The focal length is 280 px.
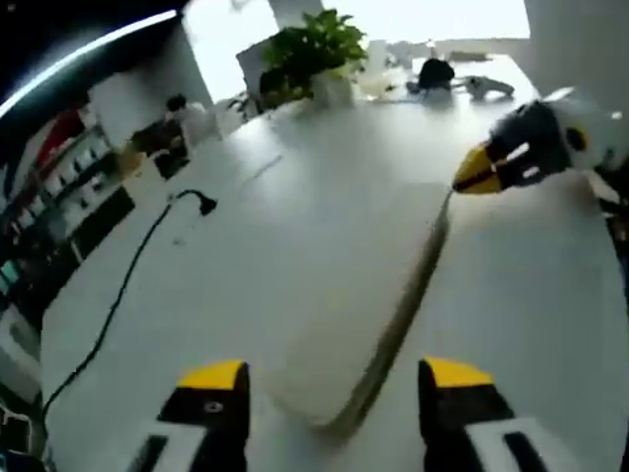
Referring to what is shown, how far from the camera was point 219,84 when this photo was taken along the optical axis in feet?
11.085

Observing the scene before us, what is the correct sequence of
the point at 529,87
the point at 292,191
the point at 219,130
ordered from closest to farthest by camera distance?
1. the point at 292,191
2. the point at 529,87
3. the point at 219,130

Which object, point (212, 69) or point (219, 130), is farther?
point (212, 69)

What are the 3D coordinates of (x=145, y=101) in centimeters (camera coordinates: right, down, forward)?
(-304.5, -235.4, 376.6)

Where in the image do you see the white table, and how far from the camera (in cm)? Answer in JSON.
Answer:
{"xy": [539, 325], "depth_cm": 13.5}

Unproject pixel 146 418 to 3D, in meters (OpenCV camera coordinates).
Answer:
(-0.170, 0.175, 0.187)

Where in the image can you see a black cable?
[114,309]

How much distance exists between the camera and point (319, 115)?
0.809m

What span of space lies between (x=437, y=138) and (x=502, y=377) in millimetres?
386

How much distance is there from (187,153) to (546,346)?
282.6 centimetres

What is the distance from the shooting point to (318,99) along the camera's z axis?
2.955 feet

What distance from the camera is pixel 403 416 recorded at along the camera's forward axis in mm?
134

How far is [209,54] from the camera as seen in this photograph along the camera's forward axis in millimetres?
3077

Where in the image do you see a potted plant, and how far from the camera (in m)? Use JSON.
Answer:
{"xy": [307, 49], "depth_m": 0.780}

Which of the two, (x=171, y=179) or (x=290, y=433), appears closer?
(x=290, y=433)

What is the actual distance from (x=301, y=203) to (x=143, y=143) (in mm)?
3066

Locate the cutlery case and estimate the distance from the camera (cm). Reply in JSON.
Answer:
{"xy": [368, 285], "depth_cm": 18.9}

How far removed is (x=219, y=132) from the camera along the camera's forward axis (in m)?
2.670

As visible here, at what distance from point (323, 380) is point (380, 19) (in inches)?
103.51

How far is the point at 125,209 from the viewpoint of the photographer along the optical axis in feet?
9.054

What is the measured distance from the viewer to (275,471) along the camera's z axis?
129 millimetres
